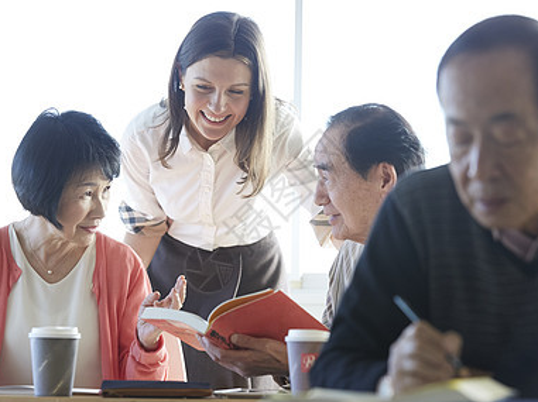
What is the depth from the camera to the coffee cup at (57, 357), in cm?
243.7
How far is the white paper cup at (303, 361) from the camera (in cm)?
238.5
